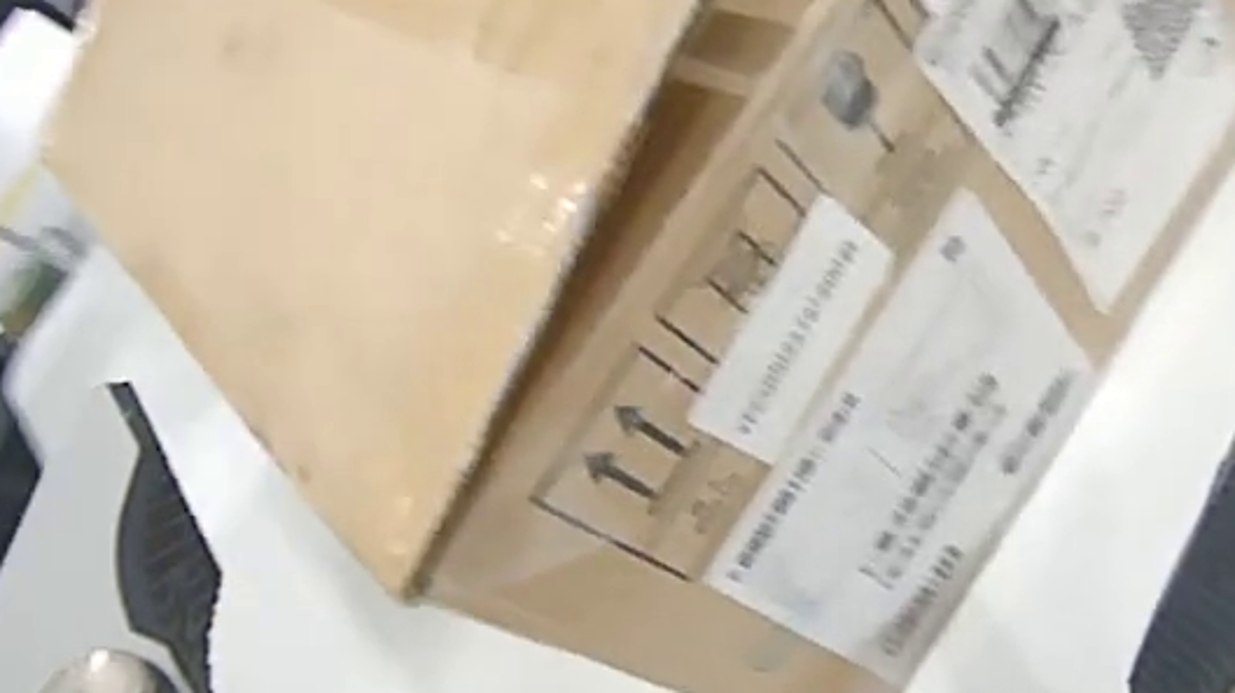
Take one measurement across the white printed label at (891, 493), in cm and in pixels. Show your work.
Real size ≈ 10.3 cm
Opposite edges: (800, 634), (1033, 277)
Size in pixels = √((1033 - 800)² + (634 - 277)²) = 426 px
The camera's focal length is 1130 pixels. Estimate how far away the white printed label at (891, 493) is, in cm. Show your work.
Depth = focal length × real size / size in pixels = 1130 × 10.3 / 426 = 27.3 cm
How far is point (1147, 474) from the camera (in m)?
0.30
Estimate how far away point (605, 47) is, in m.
0.21
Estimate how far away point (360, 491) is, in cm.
20.1
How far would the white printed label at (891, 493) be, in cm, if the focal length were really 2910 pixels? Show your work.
Depth = focal length × real size / size in pixels = 2910 × 10.3 / 426 = 70.4 cm
